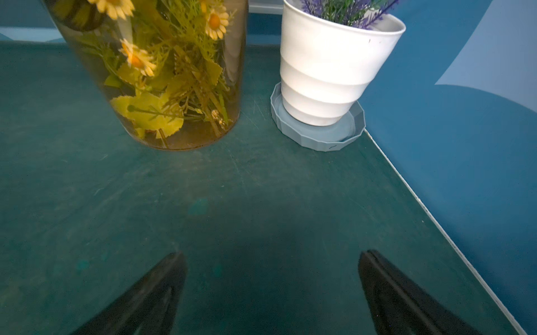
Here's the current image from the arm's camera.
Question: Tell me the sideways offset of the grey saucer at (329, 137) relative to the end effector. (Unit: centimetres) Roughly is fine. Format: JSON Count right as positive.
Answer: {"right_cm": 8}

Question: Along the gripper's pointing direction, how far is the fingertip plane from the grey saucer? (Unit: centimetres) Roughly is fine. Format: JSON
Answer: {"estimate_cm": 19}

